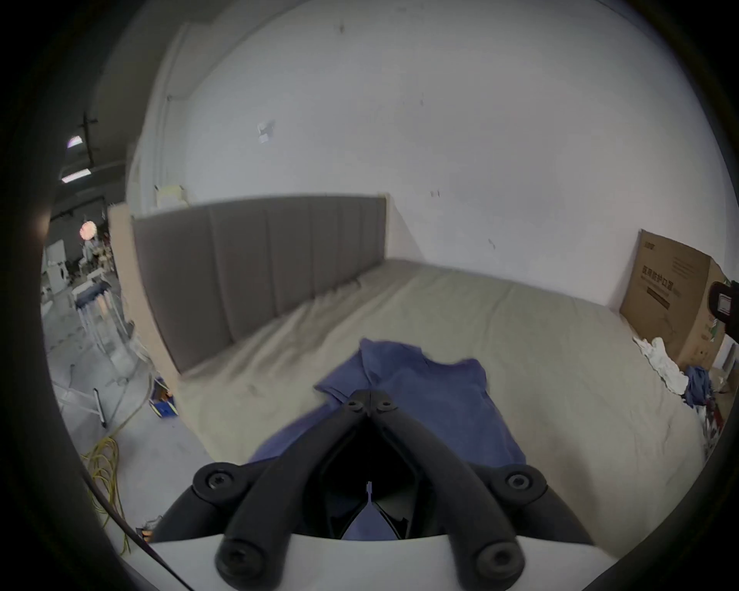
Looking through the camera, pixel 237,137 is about 152.3cm away.
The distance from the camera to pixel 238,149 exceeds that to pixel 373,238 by 51.0cm.
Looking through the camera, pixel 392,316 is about 65.1cm away.
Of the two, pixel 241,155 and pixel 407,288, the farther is pixel 241,155.
